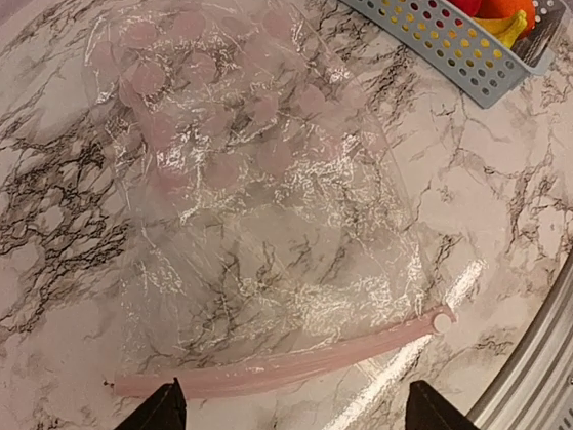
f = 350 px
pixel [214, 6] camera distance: 13.0 inches
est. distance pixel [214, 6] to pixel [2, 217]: 12.1 inches
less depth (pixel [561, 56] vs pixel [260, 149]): pixel [260, 149]
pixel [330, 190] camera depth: 10.8 inches
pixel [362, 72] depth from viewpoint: 12.3 inches
